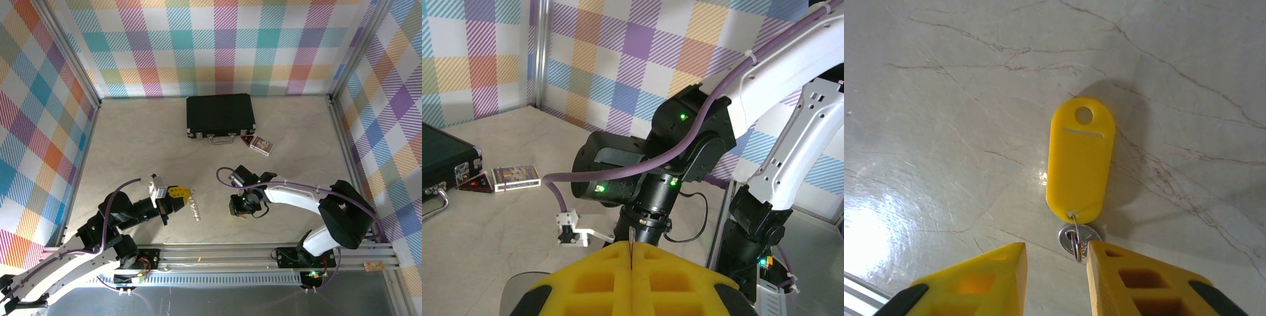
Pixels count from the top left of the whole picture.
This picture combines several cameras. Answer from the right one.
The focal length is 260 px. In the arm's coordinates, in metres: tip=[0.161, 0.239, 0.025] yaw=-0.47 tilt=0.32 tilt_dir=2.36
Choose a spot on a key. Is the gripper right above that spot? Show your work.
Key: pixel (1080, 158)
Spot straight below the gripper: (1067, 230)
Gap right in the picture ≈ 0.005 m
Gap up in the picture ≈ 0.034 m
Picture right, in the arm's axes = (cos(yaw), sin(yaw)) = (cos(-0.47), sin(-0.47)) = (0.892, -0.453)
Picture up, in the arm's axes = (-sin(yaw), cos(yaw)) = (0.453, 0.892)
Move = gap right × picture right + gap up × picture up = 0.005 × (0.892, -0.453) + 0.034 × (0.453, 0.892) = (0.020, 0.028) m
New position = tip + move = (0.161, 0.239) + (0.020, 0.028) = (0.181, 0.267) m
Length of the move = √(0.020² + 0.028²) = 0.034 m
Lined up (within 0.02 m)? 0.034 ≥ 0.02, so no
